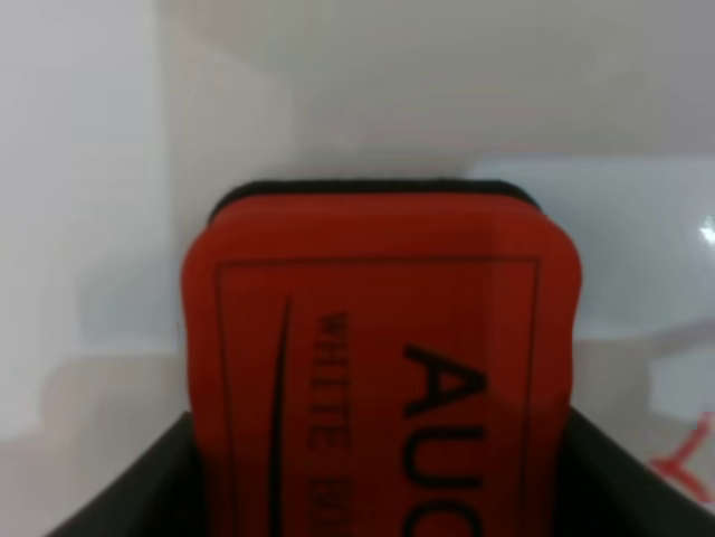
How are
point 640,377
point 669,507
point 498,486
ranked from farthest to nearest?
point 640,377 > point 498,486 > point 669,507

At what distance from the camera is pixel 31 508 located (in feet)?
0.40

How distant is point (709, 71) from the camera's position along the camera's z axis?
0.10 m

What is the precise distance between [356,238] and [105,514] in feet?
0.14

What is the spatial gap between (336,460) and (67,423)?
53 mm

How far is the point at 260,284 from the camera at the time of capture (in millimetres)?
87

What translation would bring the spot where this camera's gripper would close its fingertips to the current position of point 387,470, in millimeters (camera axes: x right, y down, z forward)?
(0, -3, -26)

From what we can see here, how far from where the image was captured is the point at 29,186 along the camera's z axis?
105mm

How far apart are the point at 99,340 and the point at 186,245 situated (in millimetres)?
23

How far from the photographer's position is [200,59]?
10.0 cm

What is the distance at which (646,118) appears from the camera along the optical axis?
0.337 ft

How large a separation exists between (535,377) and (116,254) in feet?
0.22

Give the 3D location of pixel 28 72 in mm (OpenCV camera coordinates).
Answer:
(-48, -29, 99)

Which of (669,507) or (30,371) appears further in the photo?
(30,371)

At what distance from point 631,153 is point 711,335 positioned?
0.04 m

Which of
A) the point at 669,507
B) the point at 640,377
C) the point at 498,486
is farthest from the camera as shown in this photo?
the point at 640,377

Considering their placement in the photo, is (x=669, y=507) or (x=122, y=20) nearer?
(x=669, y=507)

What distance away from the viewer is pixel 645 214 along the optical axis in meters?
0.11

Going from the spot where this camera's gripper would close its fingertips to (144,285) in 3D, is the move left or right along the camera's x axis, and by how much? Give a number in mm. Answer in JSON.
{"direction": "left", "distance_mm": 39}

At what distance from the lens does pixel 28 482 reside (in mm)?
119

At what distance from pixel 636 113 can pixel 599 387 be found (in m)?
0.05

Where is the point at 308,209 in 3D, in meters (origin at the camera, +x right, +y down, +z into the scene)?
(-0.006, -0.008, 0.089)

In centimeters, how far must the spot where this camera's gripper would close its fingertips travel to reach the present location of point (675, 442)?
5.4

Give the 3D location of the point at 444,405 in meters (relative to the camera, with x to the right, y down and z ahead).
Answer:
(0.012, 0.018, 0.092)

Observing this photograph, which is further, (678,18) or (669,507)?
(678,18)

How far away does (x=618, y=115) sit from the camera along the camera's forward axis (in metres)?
0.10
